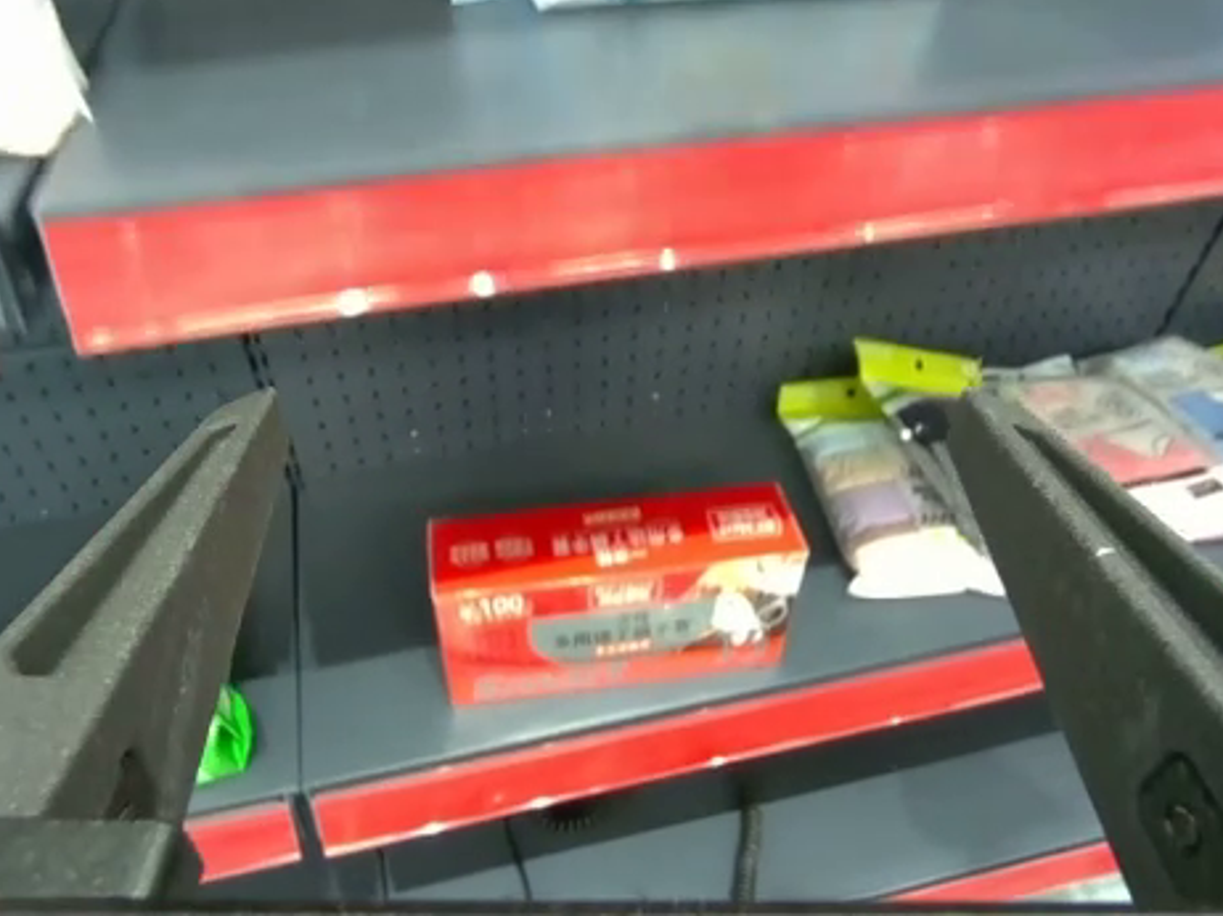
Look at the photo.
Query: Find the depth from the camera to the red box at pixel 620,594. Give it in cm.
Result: 55.0
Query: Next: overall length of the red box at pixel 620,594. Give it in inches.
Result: 9.3
